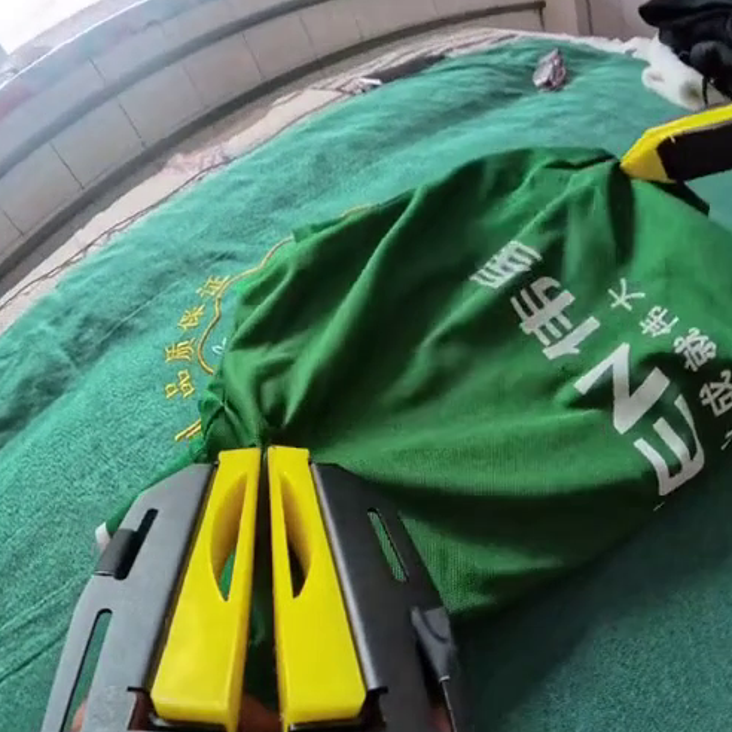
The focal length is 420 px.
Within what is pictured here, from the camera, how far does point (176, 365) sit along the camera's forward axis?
1.080 ft

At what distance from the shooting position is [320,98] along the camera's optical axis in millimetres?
721

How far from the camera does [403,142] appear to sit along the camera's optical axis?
0.50m

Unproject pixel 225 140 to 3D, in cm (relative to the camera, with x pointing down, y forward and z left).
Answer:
(-43.3, 71.0, 23.5)

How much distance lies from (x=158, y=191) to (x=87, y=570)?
0.63 m

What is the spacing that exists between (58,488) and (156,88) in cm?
136.4

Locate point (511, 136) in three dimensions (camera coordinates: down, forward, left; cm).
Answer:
(-27.8, 47.0, -18.3)

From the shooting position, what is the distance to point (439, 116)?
534 millimetres

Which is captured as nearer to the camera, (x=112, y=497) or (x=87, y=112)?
(x=112, y=497)

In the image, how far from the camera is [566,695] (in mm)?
144

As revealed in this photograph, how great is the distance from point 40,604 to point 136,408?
173 mm

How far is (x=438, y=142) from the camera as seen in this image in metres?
0.49

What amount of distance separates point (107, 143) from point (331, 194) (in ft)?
3.64

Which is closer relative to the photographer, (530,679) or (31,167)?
(530,679)

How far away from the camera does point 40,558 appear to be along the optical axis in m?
0.22

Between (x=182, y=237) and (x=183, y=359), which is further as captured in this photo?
(x=182, y=237)

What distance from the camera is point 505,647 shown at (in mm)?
164
